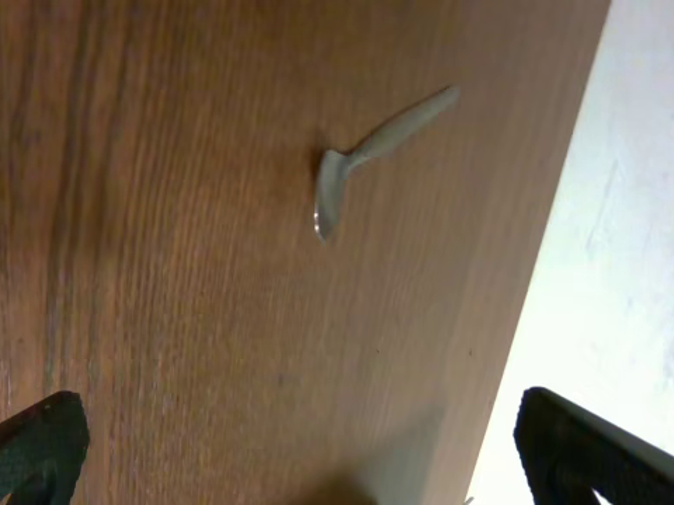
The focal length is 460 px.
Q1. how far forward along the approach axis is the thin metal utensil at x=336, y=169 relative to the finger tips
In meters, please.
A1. ~0.109 meters.

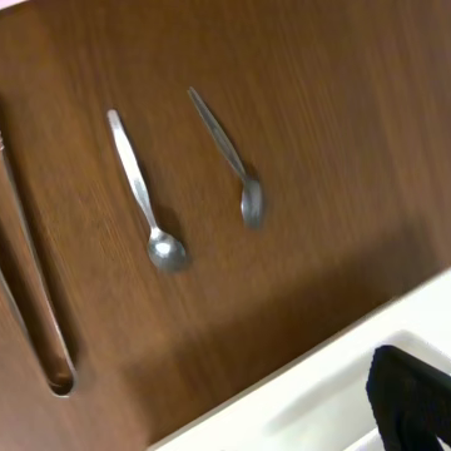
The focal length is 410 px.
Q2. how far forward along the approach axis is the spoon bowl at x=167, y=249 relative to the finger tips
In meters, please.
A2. ~0.209 meters.

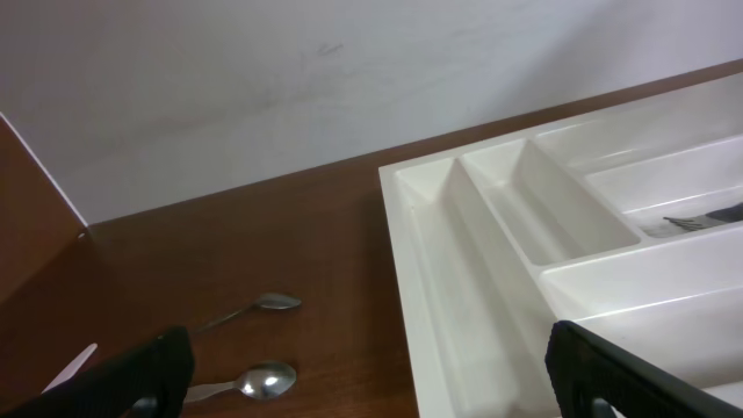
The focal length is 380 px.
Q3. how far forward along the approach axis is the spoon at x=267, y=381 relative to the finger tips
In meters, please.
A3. ~0.125 meters.

